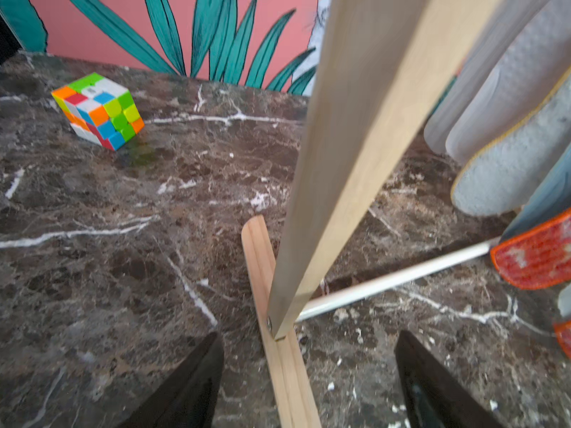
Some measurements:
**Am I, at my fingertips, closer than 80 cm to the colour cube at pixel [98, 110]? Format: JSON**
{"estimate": true}

